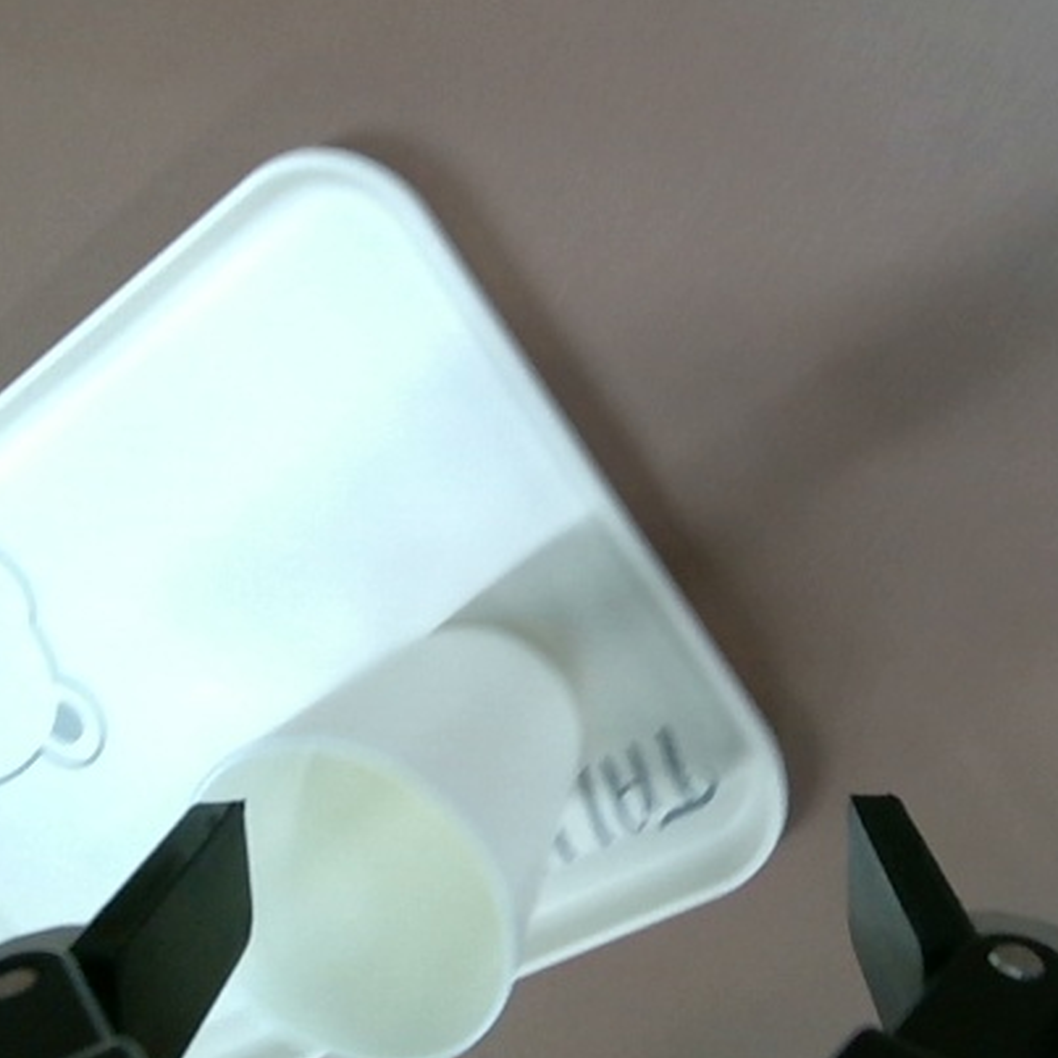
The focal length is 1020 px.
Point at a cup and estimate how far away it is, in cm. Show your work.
Pixel: (408, 796)
Opposite edges: (206, 787), (539, 882)
Size in the image = sqrt((539 - 206)**2 + (882 - 787)**2) = 346 px
True size ~ 7.0 cm
Distance from the camera = focal length * true size / size in the image = 1020 * 7.0 / 346 = 20.6 cm
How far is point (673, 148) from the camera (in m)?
0.236
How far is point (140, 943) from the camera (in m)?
0.115
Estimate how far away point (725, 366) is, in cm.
24.5
